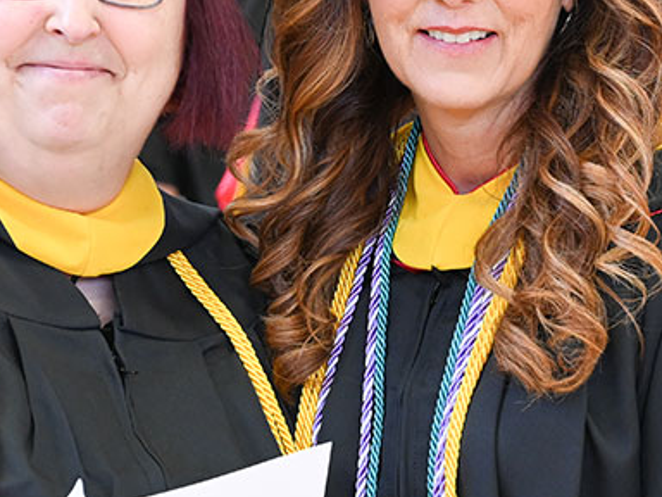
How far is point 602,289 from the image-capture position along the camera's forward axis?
69.3 inches

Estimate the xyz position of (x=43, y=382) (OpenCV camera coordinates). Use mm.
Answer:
(-295, 137, 1640)

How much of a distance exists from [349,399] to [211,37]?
0.45 m

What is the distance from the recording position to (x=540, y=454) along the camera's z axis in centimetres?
173

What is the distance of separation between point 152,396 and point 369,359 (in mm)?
272

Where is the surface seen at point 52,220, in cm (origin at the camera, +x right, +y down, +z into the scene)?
(-30, -3, 173)

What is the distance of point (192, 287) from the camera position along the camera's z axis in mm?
1861

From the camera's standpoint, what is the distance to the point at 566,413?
1.73 m

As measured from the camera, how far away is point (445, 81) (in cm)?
183

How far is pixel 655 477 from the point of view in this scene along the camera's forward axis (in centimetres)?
171

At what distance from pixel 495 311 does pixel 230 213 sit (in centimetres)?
42

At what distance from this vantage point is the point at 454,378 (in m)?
1.78

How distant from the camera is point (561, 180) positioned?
5.99 ft

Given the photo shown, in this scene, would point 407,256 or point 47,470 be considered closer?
point 47,470

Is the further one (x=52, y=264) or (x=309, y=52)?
(x=309, y=52)

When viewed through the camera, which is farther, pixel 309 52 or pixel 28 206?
pixel 309 52

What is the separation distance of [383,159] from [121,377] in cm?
51

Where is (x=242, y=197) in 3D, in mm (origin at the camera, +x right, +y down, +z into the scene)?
(-116, -66, 2075)

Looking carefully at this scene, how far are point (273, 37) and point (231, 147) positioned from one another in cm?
16

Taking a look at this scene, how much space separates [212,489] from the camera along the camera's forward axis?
145 cm

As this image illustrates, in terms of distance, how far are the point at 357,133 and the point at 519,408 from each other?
0.48 metres
